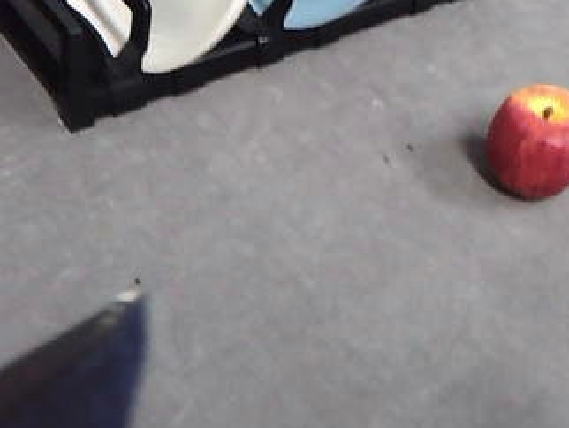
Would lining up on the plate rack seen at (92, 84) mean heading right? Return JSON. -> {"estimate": false}
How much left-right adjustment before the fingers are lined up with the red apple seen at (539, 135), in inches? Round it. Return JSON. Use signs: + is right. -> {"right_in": 4}
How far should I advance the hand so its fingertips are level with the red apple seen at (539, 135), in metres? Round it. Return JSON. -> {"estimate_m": 0.38}
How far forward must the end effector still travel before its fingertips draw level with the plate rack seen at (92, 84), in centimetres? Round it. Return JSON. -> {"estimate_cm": 38}
